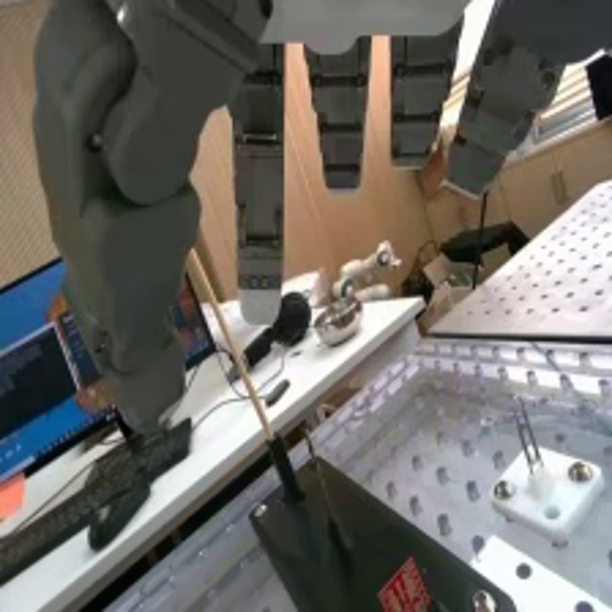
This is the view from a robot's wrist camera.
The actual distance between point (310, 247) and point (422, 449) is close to 9 feet.
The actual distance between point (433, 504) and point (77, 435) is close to 3 feet.
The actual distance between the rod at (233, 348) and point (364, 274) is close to 9 feet.
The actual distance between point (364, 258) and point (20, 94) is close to 8 feet.
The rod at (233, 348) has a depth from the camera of 1 foot.
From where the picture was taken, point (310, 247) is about 9 feet away.
